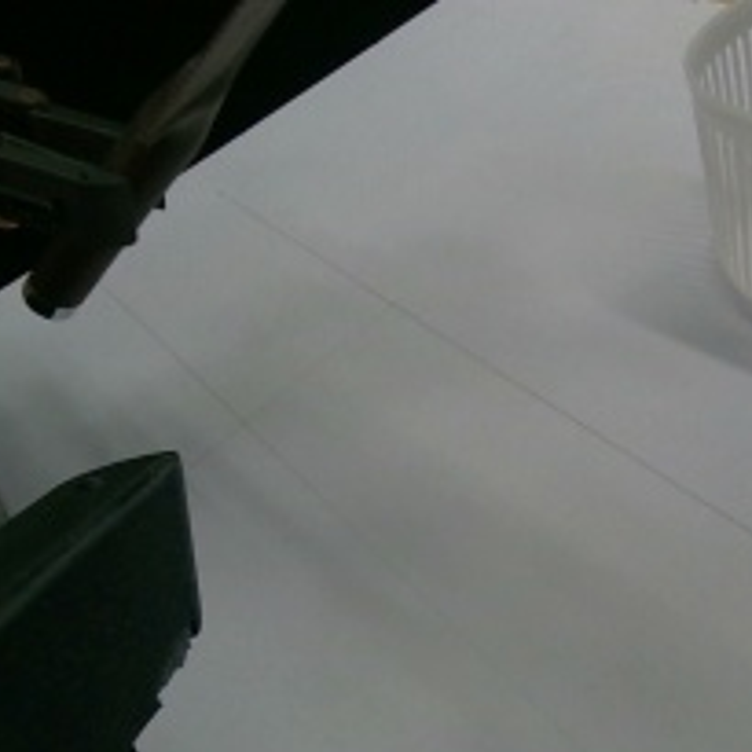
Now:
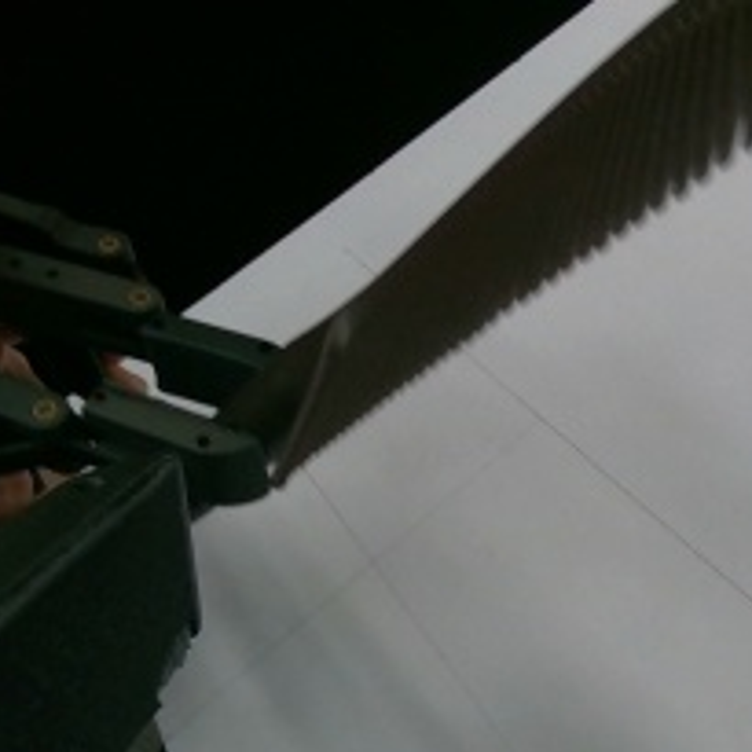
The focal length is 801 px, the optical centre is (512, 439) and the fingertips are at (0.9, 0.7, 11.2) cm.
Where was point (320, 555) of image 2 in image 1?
[196, 423]
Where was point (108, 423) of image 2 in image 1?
[5, 162]
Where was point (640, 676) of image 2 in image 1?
[475, 475]
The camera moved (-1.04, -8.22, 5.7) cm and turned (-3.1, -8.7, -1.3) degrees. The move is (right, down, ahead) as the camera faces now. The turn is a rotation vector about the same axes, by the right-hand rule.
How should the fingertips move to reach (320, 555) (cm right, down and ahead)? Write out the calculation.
In image 1: (196, 423)
Lens distortion: small
Corrected for the turn = (196, 423) rotated by (3.1, 8.7, 1.3) degrees = (330, 376)
Disparity in y = 376 - 555 = -179 px
Pixels from centre = 376 - 439 = -63 px
Depth = (focal length * move down - pixels from centre * move ahead) / disparity = (801 * (-8.22) - (-63) * 5.7) / (-179) = (-6584.22 - (-359.1)) / (-179) = -6225.12 / (-179) = 34.8 cm
Right of the camera = (x - centre x) * depth / focal length = (320 - 512) * 34.8 / 801 = -8.3 cm
Down from the camera = (y - centre y) * depth / focal length = (555 - 439) * 34.8 / 801 = 5.0 cm
Offset = (right, down, depth) - fingertips = (-8.3, 5.0, 34.8) - (0.9, 0.7, 11.2) = (-9.2, 4.3, 23.6) cm
Is that point where the fingertips would close? no
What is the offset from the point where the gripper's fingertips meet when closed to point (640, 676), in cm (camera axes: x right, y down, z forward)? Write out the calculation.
In image 1: (475, 475)
Lens distortion: small
Corrected for the turn = (475, 475) rotated by (3.1, 8.7, 1.3) degrees = (597, 432)
Disparity in y = 432 - 676 = -244 px
Pixels from centre = 432 - 439 = -7 px
Depth = (focal length * move down - pixels from centre * move ahead) / disparity = (801 * (-8.22) - (-7) * 5.7) / (-244) = (-6584.22 - (-39.9)) / (-244) = -6544.32 / (-244) = 26.8 cm
Right of the camera = (x - centre x) * depth / focal length = (640 - 512) * 26.8 / 801 = 4.3 cm
Down from the camera = (y - centre y) * depth / focal length = (676 - 439) * 26.8 / 801 = 7.9 cm
Offset = (right, down, depth) - fingertips = (4.3, 7.9, 26.8) - (0.9, 0.7, 11.2) = (3.4, 7.2, 15.6) cm
Is that point where the fingertips would close? no
